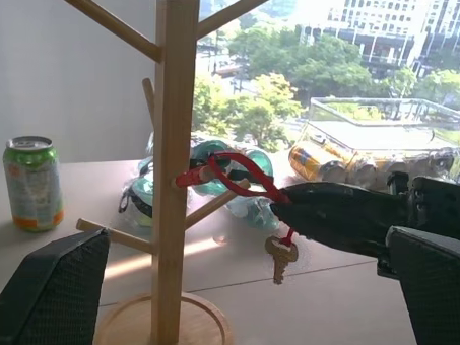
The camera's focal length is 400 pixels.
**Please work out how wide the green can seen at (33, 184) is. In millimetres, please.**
~59 mm

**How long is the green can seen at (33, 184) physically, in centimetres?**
~11.6 cm

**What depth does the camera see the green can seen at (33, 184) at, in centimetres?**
~47.2 cm

